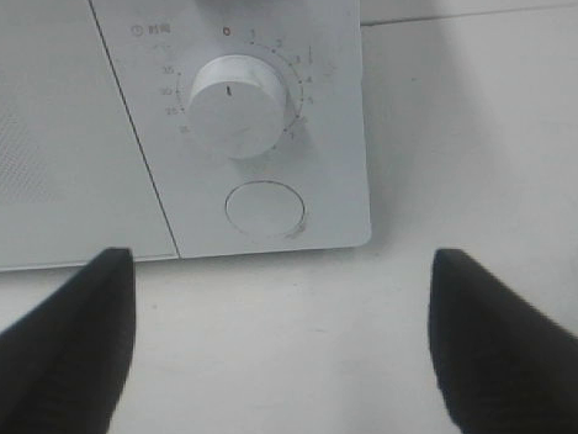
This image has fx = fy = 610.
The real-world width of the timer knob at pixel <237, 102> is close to 3.5 centimetres.
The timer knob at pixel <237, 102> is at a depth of 22.0 centimetres.
